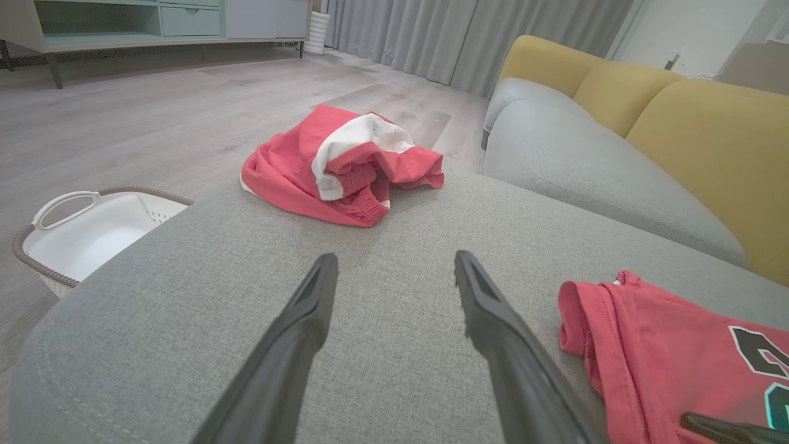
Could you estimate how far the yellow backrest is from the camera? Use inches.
37 inches

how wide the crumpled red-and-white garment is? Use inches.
4 inches

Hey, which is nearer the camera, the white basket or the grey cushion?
The grey cushion

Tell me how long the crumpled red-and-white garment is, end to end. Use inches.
9 inches

